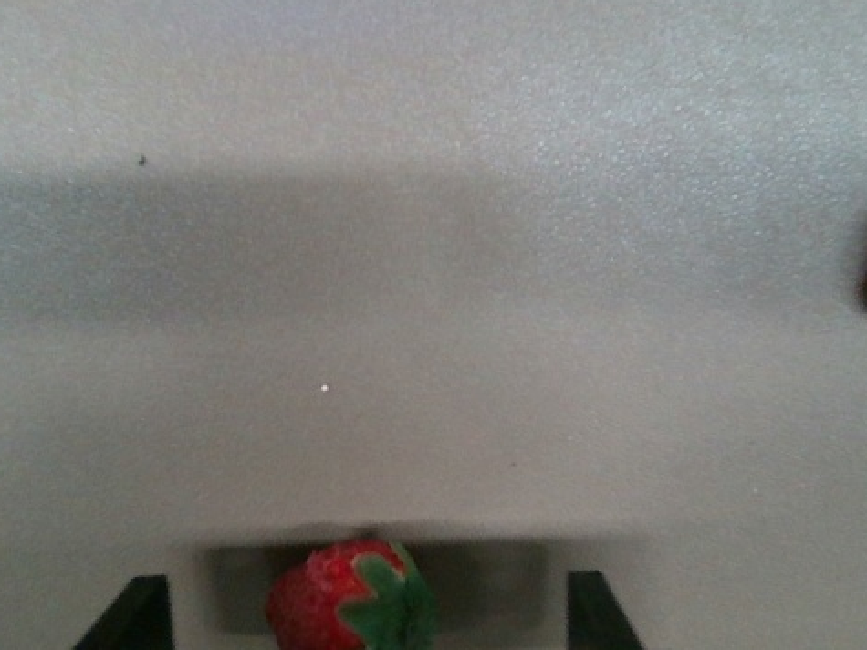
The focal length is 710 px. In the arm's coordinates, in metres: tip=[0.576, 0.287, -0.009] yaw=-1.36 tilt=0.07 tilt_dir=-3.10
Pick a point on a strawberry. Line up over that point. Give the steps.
Strawberry: at (349, 625)
Going straight down, the gripper lands at: (370, 588)
Gap right in the image ≈ -0.001 m
Gap up in the image ≈ 0.007 m (measured parallel to the ground, though from here the point appears below the landing spot)
Image right, in the arm's axes = (cos(yaw), sin(yaw)) = (cos(-1.36), sin(-1.36)) = (0.209, -0.978)
Image up, in the arm's axes = (-sin(yaw), cos(yaw)) = (0.978, 0.209)
Move = gap right × image right + gap up × image up = -0.001 × (0.209, -0.978) + 0.007 × (0.978, 0.209) = (0.007, 0.002) m
Goal = tip + move = (0.576, 0.287) + (0.007, 0.002) = (0.583, 0.289) m
Length of the move = √(0.007² + 0.002²) = 0.007 m
Already lined up (within 0.02 m)? 0.007 < 0.02, so yes
